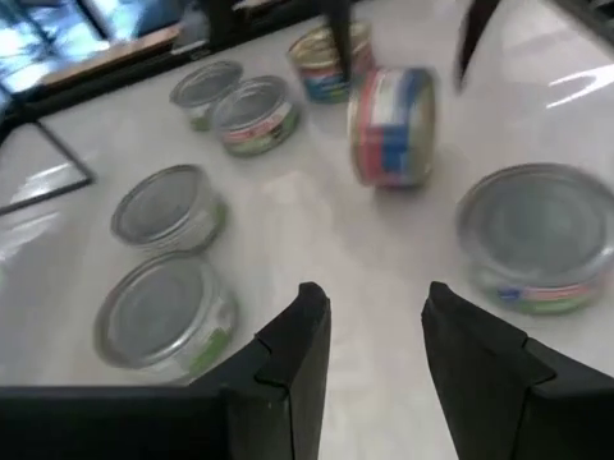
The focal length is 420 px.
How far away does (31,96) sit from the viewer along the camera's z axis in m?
0.675

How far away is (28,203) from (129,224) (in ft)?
0.750

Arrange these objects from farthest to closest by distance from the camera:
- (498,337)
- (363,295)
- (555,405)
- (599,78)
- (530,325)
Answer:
(599,78)
(363,295)
(530,325)
(498,337)
(555,405)

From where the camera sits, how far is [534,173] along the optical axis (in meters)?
0.234

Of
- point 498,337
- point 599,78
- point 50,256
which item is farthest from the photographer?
point 50,256

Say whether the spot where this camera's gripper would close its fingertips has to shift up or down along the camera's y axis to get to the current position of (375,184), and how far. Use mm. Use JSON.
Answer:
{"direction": "up", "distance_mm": 52}

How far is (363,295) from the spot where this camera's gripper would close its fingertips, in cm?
15.5

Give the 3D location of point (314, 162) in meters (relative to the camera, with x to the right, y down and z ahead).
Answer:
(0.007, -0.059, 0.364)

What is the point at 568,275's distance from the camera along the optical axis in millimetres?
189

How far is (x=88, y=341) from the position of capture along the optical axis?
316 mm

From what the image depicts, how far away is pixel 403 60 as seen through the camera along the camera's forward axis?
1.396ft

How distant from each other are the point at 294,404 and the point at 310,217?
263 millimetres

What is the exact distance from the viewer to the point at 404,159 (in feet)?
0.878

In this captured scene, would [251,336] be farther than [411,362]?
Yes

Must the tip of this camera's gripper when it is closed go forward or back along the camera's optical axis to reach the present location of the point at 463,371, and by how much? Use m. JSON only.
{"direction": "back", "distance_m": 0.032}

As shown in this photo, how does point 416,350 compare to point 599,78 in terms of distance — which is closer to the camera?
point 416,350

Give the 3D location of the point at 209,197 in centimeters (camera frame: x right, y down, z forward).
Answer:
(-7.7, -2.6, 33.6)

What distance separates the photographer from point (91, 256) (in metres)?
0.386

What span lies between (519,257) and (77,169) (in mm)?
488

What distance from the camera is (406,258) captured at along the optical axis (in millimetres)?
268

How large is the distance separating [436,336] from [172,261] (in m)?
0.236

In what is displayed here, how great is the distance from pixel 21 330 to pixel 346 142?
12.28 inches

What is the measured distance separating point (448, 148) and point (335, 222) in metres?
0.108

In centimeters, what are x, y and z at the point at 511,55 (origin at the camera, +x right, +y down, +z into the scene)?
(19.0, -16.3, 37.3)

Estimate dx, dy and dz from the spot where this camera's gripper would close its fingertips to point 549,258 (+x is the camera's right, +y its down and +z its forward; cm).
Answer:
(10.3, -0.6, 9.0)

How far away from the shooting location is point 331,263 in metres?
0.287

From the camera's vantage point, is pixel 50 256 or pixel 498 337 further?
pixel 50 256
